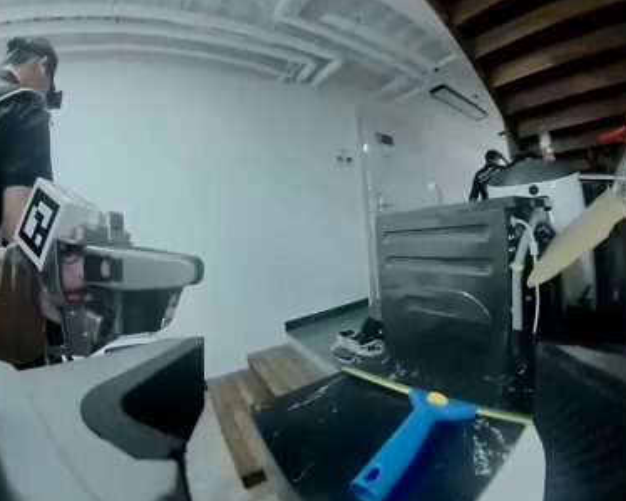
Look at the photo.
### How far back from the lens is point (417, 248)?
(A) 79 centimeters
(B) 38 centimeters
(A) 79 centimeters

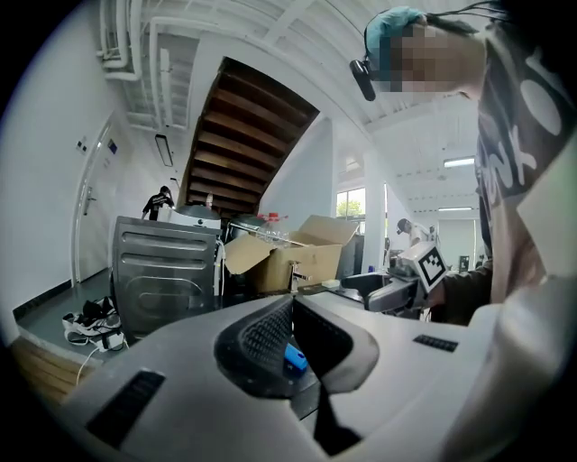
### How far back from the lens is point (195, 172)?
(A) 171 centimeters
(B) 323 centimeters
(A) 171 centimeters

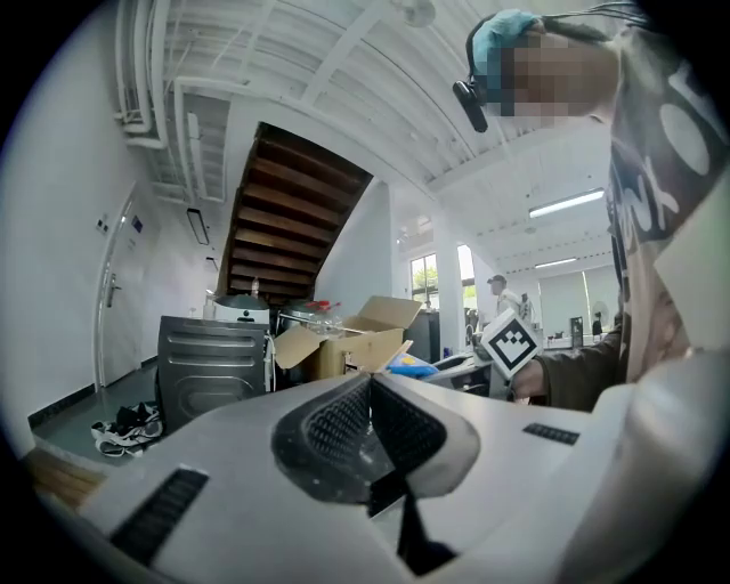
### How far back from the lens is point (431, 321)?
(A) 44 centimeters
(B) 202 centimeters
(C) 94 centimeters
(B) 202 centimeters

